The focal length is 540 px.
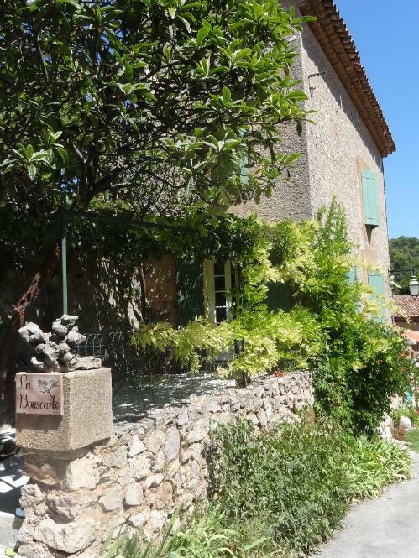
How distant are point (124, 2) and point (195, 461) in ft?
14.1

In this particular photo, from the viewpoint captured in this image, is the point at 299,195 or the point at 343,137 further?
the point at 343,137

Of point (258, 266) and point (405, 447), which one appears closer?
point (258, 266)

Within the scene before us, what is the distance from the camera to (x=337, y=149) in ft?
37.5

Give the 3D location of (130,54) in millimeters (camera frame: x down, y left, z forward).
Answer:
(-1887, 662, 4481)

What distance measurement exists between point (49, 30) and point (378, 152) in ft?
43.9

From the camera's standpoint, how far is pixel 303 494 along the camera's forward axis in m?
5.66

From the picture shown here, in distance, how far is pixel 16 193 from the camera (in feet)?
21.6

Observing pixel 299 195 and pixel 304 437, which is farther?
pixel 299 195

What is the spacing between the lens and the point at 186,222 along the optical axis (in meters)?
7.17

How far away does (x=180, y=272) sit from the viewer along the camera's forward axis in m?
9.31

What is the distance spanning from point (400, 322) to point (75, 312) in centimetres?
1852

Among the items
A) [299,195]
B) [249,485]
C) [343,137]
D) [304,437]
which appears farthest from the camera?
[343,137]

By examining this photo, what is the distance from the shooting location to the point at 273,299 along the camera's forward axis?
883cm

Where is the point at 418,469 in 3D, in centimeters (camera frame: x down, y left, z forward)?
(320, -351, 937)

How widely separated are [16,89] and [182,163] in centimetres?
160

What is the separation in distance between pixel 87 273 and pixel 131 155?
2.12 meters

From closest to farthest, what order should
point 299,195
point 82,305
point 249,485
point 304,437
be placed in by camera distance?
1. point 249,485
2. point 304,437
3. point 82,305
4. point 299,195

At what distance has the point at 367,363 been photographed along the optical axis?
8.85 metres

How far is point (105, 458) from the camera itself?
161 inches

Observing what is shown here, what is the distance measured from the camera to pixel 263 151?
8.54 metres

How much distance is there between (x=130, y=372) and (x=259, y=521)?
8.31ft

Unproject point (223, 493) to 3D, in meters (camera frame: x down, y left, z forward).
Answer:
(2.13, -0.14, 5.43)
